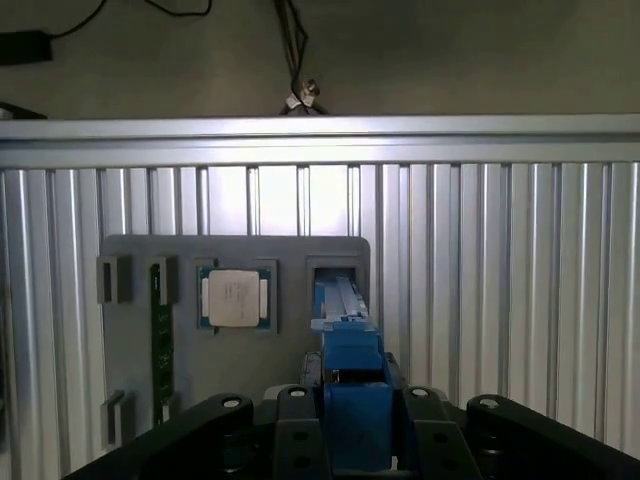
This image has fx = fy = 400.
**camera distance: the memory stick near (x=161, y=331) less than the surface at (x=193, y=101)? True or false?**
true

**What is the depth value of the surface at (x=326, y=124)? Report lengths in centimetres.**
30.4 centimetres

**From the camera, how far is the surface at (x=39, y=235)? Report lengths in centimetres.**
30.7 centimetres

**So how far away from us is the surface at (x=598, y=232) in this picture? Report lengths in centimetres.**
31.0 centimetres

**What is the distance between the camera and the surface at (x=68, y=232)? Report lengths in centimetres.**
30.7 centimetres

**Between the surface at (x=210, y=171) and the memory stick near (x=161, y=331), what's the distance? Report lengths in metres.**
0.127 metres

